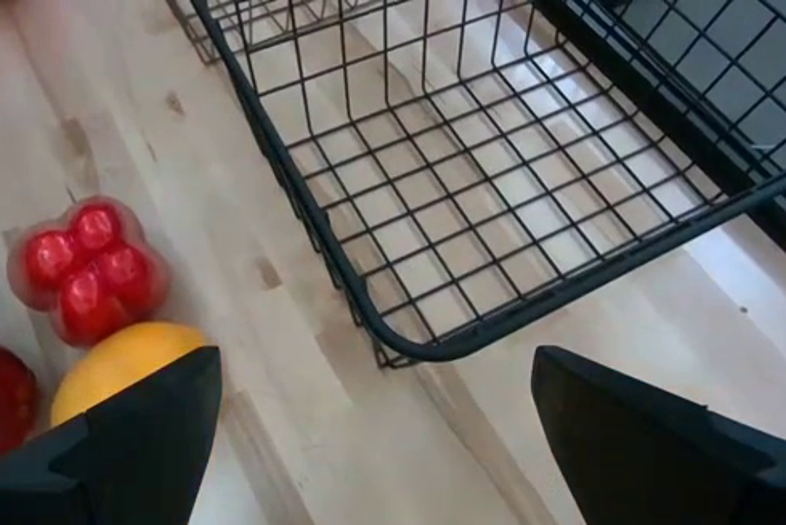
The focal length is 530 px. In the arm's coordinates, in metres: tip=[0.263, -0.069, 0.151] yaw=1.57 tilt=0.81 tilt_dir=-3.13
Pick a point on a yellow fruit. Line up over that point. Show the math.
Yellow fruit: pixel (127, 368)
Going straight down, the gripper lands at: (368, 470)
Error right in the picture ≈ -0.102 m
Error up in the picture ≈ 0.034 m
Picture right, in the arm's axes = (cos(yaw), sin(yaw)) = (cos(1.57), sin(1.57)) = (0.001, 1.000)
Picture up, in the arm's axes = (-sin(yaw), cos(yaw)) = (-1.000, 0.001)
Move = error right · picture right + error up · picture up = -0.102 · (0.001, 1.000) + 0.034 · (-1.000, 0.001) = (-0.034, -0.102) m
New position = tip + move = (0.263, -0.069) + (-0.034, -0.102) = (0.229, -0.171) m
Distance to move = √((-0.034)² + (-0.102)²) = 0.108 m
Lined up to begin with (within 0.02 m)? 0.108 ≥ 0.02, so no
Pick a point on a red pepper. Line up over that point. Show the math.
Red pepper: pixel (89, 272)
Going straight down, the gripper lands at: (368, 470)
Error right in the picture ≈ -0.119 m
Error up in the picture ≈ 0.071 m
Picture right, in the arm's axes = (cos(yaw), sin(yaw)) = (cos(1.57), sin(1.57)) = (0.001, 1.000)
Picture up, in the arm's axes = (-sin(yaw), cos(yaw)) = (-1.000, 0.001)
Move = error right · picture right + error up · picture up = -0.119 · (0.001, 1.000) + 0.071 · (-1.000, 0.001) = (-0.071, -0.119) m
New position = tip + move = (0.263, -0.069) + (-0.071, -0.119) = (0.192, -0.188) m
Distance to move = √((-0.071)² + (-0.119)²) = 0.139 m
Lined up to begin with (within 0.02 m)? 0.139 ≥ 0.02, so no
